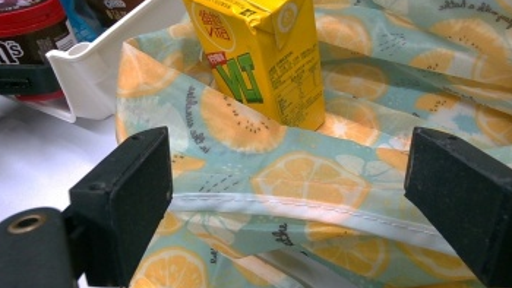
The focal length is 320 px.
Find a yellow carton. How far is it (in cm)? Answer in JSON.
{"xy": [249, 10], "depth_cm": 15.0}
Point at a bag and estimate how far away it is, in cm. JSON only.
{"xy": [293, 222], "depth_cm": 11.0}
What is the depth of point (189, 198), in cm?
12.1
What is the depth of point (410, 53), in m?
0.202
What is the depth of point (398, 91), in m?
0.237
